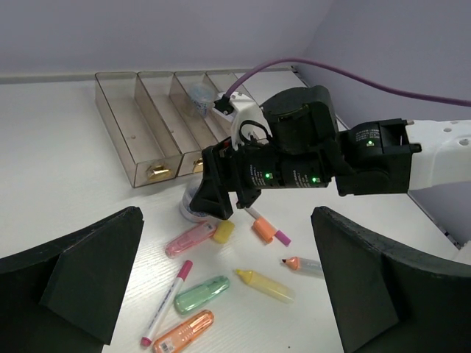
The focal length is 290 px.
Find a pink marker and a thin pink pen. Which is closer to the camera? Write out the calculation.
Pink marker: at (190, 238), depth ≈ 44.4 cm
Thin pink pen: at (167, 301), depth ≈ 37.8 cm
Depths: 37.8 < 44.4
Closer to the camera: thin pink pen
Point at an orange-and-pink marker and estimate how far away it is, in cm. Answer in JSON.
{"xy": [265, 232], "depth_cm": 49.5}
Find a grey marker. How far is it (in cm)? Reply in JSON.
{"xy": [305, 265], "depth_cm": 49.1}
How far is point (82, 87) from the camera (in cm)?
56.1
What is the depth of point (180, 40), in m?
0.680
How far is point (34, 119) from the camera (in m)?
0.478
